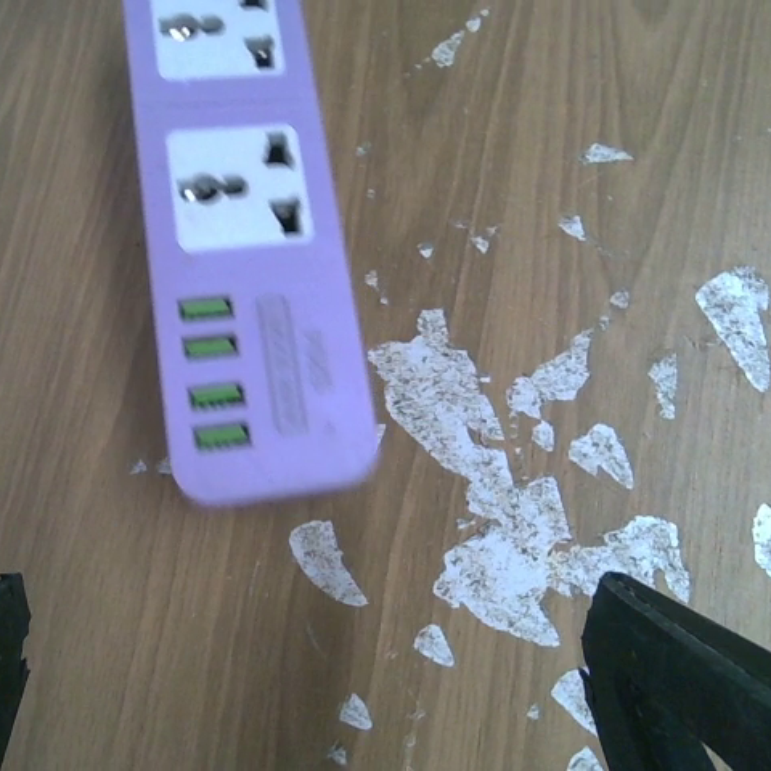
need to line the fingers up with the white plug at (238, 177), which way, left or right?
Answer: From the hand's current position, the white plug at (238, 177) is to the left.
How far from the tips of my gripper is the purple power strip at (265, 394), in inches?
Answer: From the fingertips, the distance to the purple power strip at (265, 394) comes to 2.5 in.
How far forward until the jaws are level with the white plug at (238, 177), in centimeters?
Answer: Projected onto the approach axis, the distance from the fingertips to the white plug at (238, 177) comes to 9.7 cm.
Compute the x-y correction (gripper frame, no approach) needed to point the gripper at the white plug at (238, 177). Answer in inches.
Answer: To line the gripper up with the white plug at (238, 177) in its own frame, it should move 0.6 in left and 2.1 in up.
